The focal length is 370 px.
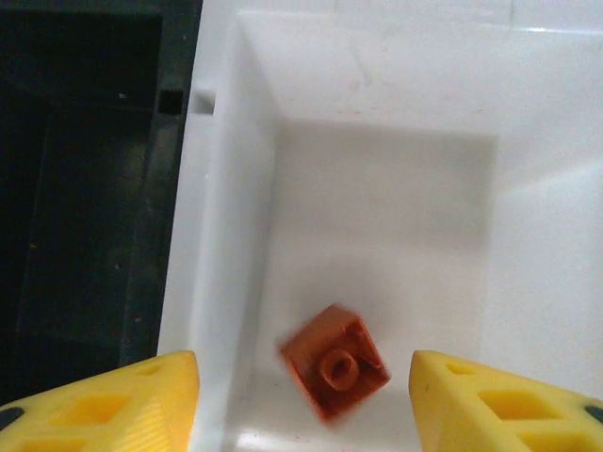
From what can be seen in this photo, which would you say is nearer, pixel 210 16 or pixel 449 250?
pixel 210 16

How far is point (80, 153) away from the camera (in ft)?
0.606

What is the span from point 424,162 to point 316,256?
65 mm

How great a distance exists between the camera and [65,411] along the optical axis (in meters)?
0.065

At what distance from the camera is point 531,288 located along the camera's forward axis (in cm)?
12.6

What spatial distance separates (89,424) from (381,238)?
130mm

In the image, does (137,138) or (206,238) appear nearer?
(206,238)

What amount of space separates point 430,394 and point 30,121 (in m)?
0.205

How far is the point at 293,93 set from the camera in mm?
140

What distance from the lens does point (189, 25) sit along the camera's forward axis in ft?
0.331

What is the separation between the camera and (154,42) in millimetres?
113

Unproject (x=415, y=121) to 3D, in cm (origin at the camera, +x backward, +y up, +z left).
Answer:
(-15.7, 4.6, -4.8)

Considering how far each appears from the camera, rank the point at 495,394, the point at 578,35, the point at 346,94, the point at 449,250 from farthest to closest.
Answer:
the point at 449,250, the point at 346,94, the point at 578,35, the point at 495,394

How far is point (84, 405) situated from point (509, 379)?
0.083 meters

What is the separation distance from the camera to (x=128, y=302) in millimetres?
99

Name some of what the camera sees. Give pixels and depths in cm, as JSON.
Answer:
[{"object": "orange brick", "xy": [334, 371], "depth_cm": 14.6}, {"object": "white tray", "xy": [377, 188], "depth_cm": 16.7}]

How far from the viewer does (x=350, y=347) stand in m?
0.151

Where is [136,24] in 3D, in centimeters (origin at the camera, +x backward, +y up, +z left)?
(-10.6, 5.9, 4.8)
